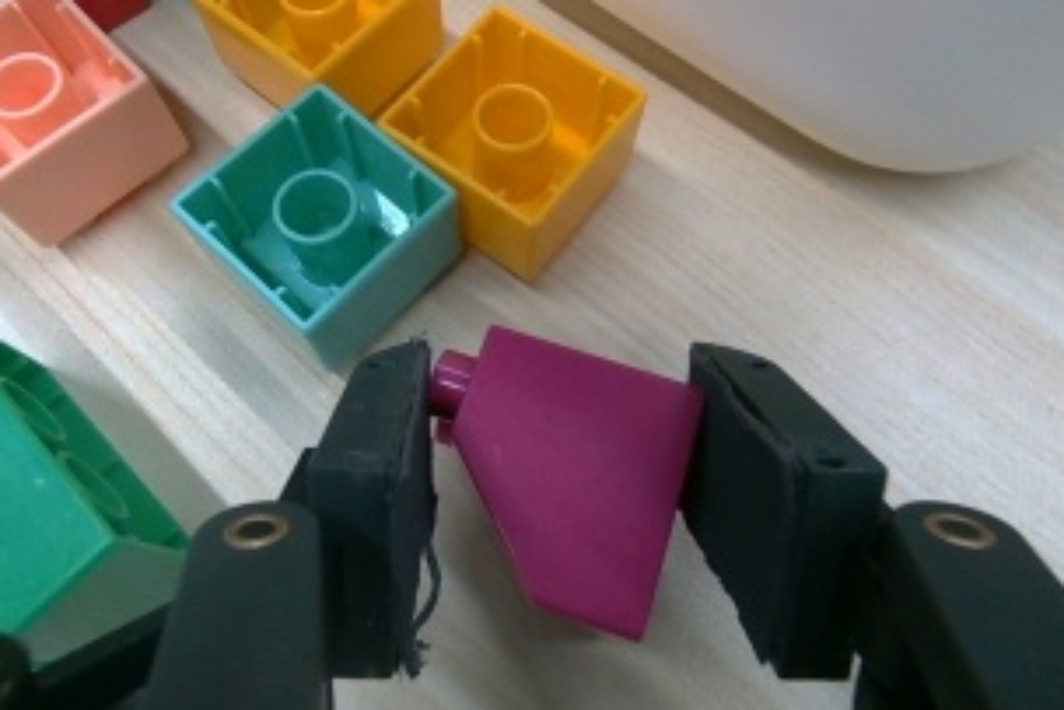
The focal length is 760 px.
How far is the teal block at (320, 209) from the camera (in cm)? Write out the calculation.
True size ≈ 3.5 cm
Edges: (252, 141), (410, 300)
Size in the image = sqrt((410 - 252)^2 + (300 - 141)^2) = 224 px
Distance from the camera = focal length * true size / size in the image = 760 * 3.5 / 224 = 11.9 cm
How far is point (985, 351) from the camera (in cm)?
13.0
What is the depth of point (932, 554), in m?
0.062
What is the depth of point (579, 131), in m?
0.136
